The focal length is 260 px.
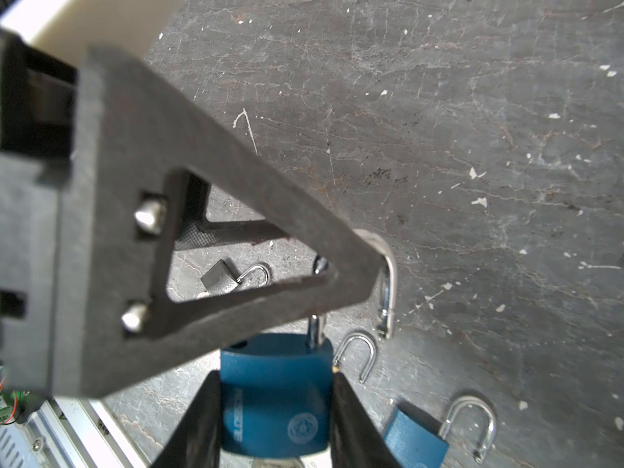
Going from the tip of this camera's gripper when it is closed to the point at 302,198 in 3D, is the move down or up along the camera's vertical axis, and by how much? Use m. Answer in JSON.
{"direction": "up", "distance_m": 0.059}

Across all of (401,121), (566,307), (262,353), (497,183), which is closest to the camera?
(262,353)

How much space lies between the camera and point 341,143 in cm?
27.3

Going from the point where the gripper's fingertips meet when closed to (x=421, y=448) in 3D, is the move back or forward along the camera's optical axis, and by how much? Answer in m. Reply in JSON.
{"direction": "forward", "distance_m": 0.103}

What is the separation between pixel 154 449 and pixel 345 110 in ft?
1.202

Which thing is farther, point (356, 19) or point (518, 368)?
point (356, 19)

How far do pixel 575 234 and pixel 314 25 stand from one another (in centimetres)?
31.4

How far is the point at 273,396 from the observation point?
7.9 cm

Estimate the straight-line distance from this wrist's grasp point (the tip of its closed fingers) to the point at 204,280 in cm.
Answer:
17.9

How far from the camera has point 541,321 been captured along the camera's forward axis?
21.7 centimetres

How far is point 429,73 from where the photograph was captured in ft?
0.906

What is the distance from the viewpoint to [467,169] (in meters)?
0.249

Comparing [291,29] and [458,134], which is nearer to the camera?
[458,134]

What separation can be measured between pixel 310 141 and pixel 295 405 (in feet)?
0.798

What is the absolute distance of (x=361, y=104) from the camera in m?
0.280

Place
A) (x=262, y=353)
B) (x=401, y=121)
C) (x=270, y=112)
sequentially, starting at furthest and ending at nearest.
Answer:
(x=270, y=112)
(x=401, y=121)
(x=262, y=353)

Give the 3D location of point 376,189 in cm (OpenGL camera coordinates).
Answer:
(5.8, 3.9, -25.7)

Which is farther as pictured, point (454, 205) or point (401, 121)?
point (401, 121)

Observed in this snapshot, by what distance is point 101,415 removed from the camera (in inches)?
9.57

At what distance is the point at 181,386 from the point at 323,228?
0.832 ft

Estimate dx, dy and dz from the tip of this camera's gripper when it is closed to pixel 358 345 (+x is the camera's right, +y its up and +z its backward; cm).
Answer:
(5.2, -3.8, -13.5)

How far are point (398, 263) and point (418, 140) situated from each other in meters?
0.111

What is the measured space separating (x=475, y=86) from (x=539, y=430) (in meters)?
0.260

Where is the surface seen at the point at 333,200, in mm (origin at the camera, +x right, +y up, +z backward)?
(19, 31, -260)

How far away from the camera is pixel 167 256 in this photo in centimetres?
5.7

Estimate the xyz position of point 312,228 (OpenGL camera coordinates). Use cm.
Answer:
(0.0, 0.1, -7.2)

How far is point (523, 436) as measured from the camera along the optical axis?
7.99 inches
